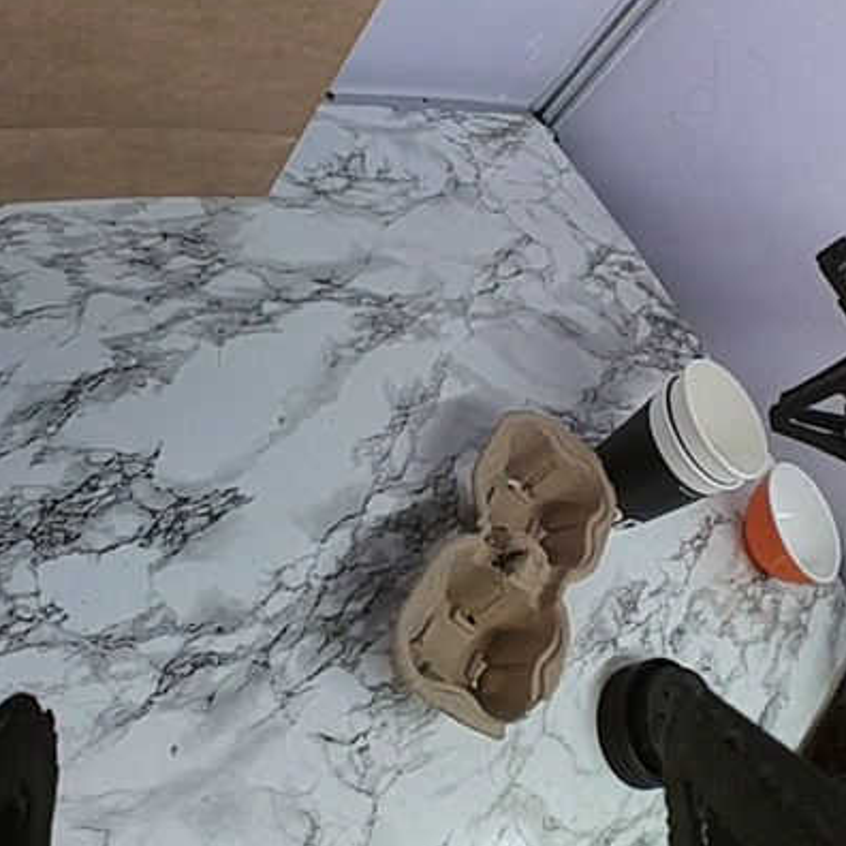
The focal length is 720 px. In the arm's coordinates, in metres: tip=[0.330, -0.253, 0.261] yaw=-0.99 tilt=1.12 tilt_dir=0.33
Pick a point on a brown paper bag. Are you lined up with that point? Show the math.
Brown paper bag: at (139, 7)
Where the gripper would land, going straight down: (103, 778)
Gap right in the picture ~ -0.073 m (as if seen from straight overhead; perspective puts the point's pixel right of the landing spot)
Gap up in the picture ~ 0.333 m
Picture right, in the arm's axes = (cos(yaw), sin(yaw)) = (cos(-0.99), sin(-0.99)) = (0.549, -0.836)
Picture up, in the arm's axes = (-sin(yaw), cos(yaw)) = (0.836, 0.549)
Move = gap right * picture right + gap up * picture up = -0.073 * (0.549, -0.836) + 0.333 * (0.836, 0.549) = (0.238, 0.244) m
New position = tip + move = (0.330, -0.253) + (0.238, 0.244) = (0.568, -0.009) m
Distance to move = sqrt(0.238**2 + 0.244**2) = 0.341 m
Lined up (within 0.02 m)? 0.341 >= 0.02, so no
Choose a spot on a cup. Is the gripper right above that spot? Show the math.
Cup: at (691, 445)
Where the gripper would land, going straight down: (103, 778)
Gap right in the picture ~ 0.299 m
Gap up in the picture ~ 0.186 m
Picture right, in the arm's axes = (cos(yaw), sin(yaw)) = (cos(-0.99), sin(-0.99)) = (0.549, -0.836)
Picture up, in the arm's axes = (-sin(yaw), cos(yaw)) = (0.836, 0.549)
Move = gap right * picture right + gap up * picture up = 0.299 * (0.549, -0.836) + 0.186 * (0.836, 0.549) = (0.320, -0.148) m
New position = tip + move = (0.330, -0.253) + (0.320, -0.148) = (0.650, -0.401) m
Distance to move = sqrt(0.320**2 + (-0.148)**2) = 0.353 m
Lined up (within 0.02 m)? 0.353 >= 0.02, so no
